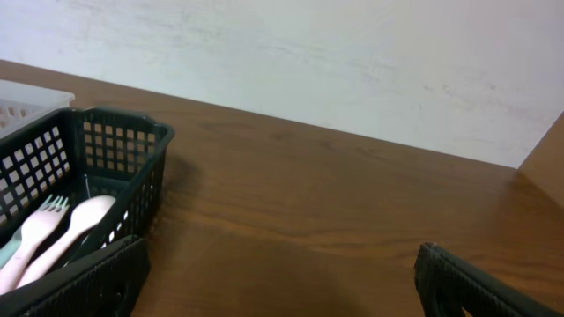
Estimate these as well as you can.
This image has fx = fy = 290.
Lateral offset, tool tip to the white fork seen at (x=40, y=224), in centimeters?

Close to 21.8cm to the left.

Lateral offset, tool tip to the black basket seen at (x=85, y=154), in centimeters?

Close to 22.9cm to the left.

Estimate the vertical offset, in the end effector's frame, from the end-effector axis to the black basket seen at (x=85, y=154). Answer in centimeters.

You'd move 6.4cm down.

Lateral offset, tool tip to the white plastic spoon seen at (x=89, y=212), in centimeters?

Close to 19.2cm to the left.

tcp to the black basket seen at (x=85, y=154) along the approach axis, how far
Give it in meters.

The black basket seen at (x=85, y=154) is 0.230m ahead.

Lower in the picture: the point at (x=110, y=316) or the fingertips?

In the picture, the point at (x=110, y=316) appears lower than the fingertips.

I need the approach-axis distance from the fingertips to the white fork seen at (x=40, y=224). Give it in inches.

5.3in forward.

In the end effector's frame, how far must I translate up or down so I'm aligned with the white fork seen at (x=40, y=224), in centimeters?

The gripper should go 9.2cm down.

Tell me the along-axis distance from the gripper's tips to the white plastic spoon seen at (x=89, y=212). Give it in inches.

6.4in forward.

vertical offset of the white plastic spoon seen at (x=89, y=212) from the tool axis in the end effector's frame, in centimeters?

You'd move 9.8cm down.

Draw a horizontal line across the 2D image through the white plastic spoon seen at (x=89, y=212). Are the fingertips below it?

Yes.

